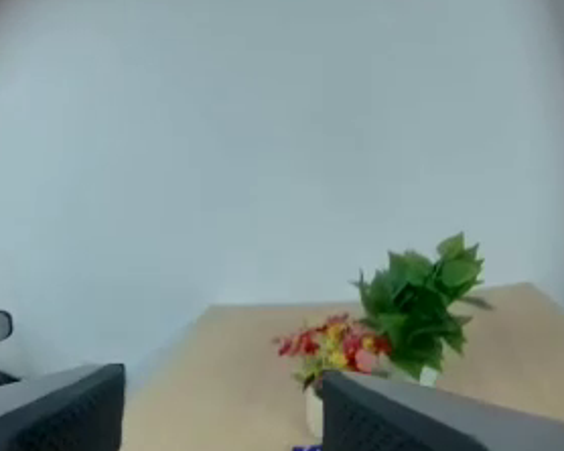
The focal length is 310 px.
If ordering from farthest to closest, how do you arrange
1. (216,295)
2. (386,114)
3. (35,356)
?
1. (35,356)
2. (216,295)
3. (386,114)

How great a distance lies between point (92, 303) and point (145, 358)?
362mm

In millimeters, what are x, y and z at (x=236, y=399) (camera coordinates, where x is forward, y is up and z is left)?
(595, -368, 86)

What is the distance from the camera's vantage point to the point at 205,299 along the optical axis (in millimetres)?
1127

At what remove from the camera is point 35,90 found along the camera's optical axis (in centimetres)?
116.9

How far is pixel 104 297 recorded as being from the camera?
1221 millimetres

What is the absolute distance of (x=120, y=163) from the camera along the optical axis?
113.9 cm

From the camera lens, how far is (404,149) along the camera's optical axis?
0.917 metres

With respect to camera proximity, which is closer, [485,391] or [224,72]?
[485,391]

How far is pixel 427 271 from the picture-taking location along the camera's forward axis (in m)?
0.467

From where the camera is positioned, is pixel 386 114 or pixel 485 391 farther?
pixel 386 114

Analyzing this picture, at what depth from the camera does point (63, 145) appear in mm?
1187

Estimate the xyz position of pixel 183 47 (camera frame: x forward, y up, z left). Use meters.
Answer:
(1.000, 0.664, 0.343)

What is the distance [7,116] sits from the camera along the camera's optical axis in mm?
1232

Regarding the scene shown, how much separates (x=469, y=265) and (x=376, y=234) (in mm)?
536

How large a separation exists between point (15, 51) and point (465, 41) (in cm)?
205.6

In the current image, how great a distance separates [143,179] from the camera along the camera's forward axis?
112.9cm

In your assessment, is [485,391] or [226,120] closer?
[485,391]

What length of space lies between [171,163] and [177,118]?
0.559 feet

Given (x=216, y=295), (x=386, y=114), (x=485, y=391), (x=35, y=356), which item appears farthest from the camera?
(x=35, y=356)

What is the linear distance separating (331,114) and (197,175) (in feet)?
1.669

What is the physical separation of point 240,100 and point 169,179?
1.311ft

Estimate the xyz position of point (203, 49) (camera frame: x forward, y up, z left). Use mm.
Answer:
(989, 636, 262)
